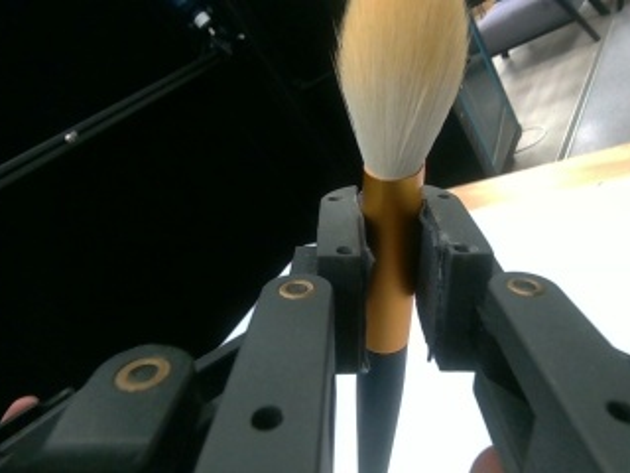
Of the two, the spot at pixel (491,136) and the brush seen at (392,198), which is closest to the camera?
The brush seen at (392,198), I think.

